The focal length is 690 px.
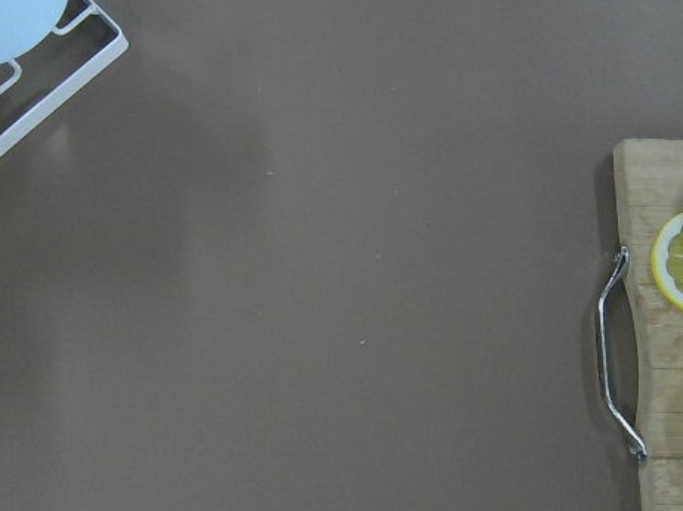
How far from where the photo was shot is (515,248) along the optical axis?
38.8 cm

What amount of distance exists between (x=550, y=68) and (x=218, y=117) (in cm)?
20.2

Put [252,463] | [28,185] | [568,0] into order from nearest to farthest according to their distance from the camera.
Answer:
[252,463]
[28,185]
[568,0]

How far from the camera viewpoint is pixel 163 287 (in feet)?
1.253

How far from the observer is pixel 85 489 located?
359mm

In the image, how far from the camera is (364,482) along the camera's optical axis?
361 mm

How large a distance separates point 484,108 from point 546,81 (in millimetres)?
43

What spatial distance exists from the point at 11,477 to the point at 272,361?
0.475ft

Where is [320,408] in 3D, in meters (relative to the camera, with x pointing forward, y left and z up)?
(0.369, 0.011, -0.081)

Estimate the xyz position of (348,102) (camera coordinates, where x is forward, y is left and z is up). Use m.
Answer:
(0.406, -0.004, 0.091)

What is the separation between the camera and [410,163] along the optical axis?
398 mm

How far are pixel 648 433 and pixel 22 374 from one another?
0.330m

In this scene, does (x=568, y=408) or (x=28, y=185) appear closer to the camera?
(x=568, y=408)

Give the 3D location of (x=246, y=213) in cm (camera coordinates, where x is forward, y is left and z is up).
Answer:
(39.1, 5.4, 2.4)

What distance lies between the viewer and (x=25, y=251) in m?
0.386

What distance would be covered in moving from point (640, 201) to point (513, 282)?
0.277 ft

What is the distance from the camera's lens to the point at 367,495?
0.360 meters

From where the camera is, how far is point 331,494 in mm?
359

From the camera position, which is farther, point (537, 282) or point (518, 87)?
point (518, 87)

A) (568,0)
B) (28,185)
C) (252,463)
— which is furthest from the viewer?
(568,0)

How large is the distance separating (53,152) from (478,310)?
25.8 cm

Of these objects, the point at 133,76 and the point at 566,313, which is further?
the point at 133,76

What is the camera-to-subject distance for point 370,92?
0.408 metres
